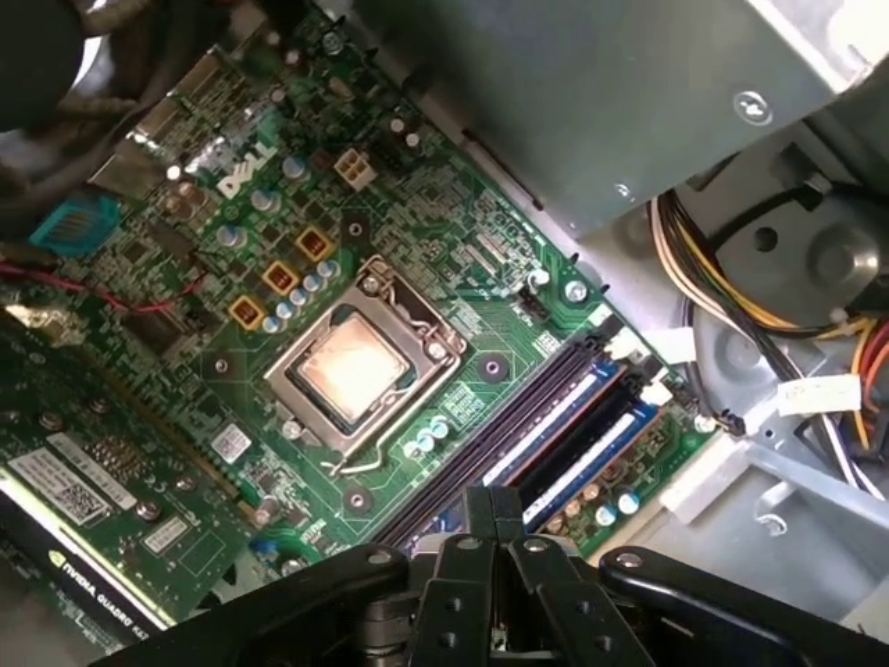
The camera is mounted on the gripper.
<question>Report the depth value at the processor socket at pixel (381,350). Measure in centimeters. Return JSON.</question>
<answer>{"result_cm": 20.8}</answer>
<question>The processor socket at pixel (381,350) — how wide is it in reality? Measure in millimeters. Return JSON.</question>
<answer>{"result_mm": 67}</answer>
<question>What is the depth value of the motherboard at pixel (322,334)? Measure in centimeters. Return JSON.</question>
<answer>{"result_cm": 20.9}</answer>
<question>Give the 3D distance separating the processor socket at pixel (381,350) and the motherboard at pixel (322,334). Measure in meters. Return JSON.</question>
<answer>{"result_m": 0.023}</answer>
